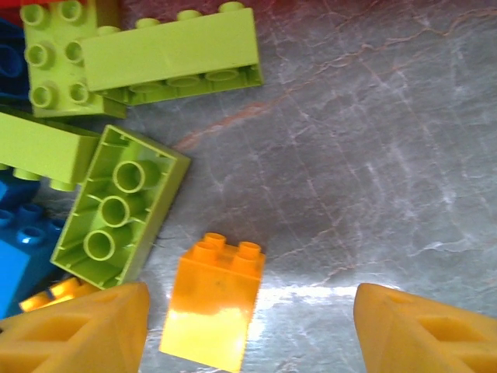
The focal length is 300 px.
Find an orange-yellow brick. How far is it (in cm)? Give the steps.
Position in the image: (211, 307)
Endpoints: (173, 291), (253, 309)
Size in the image = √((253 - 173)² + (309 - 291)²) = 82 px
Physical size ≈ 3.1 cm
Depth = focal length × physical size / size in the image = 300 × 3.1 / 82 = 11.3 cm
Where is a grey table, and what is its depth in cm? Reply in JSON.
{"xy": [373, 155], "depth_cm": 13.3}
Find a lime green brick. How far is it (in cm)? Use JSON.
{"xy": [117, 205], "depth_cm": 12.9}
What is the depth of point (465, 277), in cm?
13.3
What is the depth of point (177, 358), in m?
0.150
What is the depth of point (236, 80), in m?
0.134
